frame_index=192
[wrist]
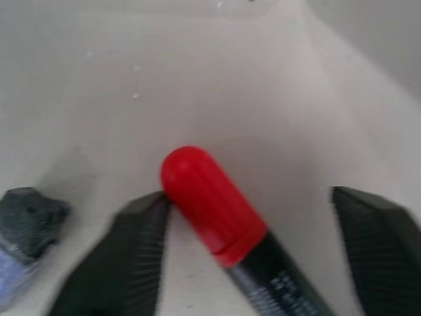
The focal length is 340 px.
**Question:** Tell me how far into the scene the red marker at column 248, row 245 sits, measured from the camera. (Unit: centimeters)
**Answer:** Along the camera's viewing axis, the red marker at column 248, row 245 is 9.6 centimeters out.

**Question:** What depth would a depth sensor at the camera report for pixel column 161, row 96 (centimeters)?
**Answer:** The range from the camera to pixel column 161, row 96 is 11.0 centimeters.

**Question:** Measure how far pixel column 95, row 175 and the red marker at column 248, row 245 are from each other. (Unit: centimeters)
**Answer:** Measured point to point, pixel column 95, row 175 and the red marker at column 248, row 245 are 5.3 centimeters apart.

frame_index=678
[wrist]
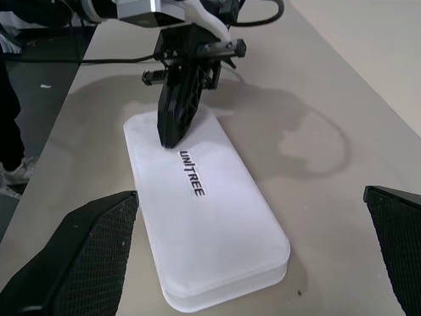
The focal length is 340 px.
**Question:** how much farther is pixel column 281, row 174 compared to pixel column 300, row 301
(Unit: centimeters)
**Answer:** Pixel column 281, row 174 is more remote from the camera than pixel column 300, row 301 by 8.7 centimeters.

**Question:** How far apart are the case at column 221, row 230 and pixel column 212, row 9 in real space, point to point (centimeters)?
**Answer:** In the real scene, the case at column 221, row 230 and pixel column 212, row 9 are separated by 20.1 centimeters, point to point.

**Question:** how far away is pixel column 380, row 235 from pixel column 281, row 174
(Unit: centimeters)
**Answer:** The actual distance between pixel column 281, row 174 and pixel column 380, row 235 is close to 20.7 centimeters.

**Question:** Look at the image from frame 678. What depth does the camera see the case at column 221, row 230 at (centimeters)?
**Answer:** The z-distance from the camera to the case at column 221, row 230 is 23.4 centimeters.

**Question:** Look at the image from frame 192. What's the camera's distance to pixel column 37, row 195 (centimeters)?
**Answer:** Pixel column 37, row 195 appears at a camera distance of 9.9 centimeters.

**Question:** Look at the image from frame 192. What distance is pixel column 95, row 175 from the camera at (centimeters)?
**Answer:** The estimated depth of pixel column 95, row 175 from the camera is 10.8 centimeters.

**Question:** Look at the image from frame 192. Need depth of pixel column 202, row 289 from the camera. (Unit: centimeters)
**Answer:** By my estimate, pixel column 202, row 289 is 10.7 centimeters from the camera.

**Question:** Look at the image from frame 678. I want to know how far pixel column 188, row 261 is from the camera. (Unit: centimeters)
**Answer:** The estimated depth of pixel column 188, row 261 from the camera is 21.6 centimeters.

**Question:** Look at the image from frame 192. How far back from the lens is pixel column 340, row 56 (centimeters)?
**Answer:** The depth of pixel column 340, row 56 is 11.5 centimeters.

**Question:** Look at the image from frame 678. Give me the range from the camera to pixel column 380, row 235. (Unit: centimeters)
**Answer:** The distance between the lens and pixel column 380, row 235 is 9.1 centimeters.

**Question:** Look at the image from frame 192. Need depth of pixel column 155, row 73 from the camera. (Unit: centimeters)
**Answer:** Along the camera's viewing axis, pixel column 155, row 73 is 10.9 centimeters out.

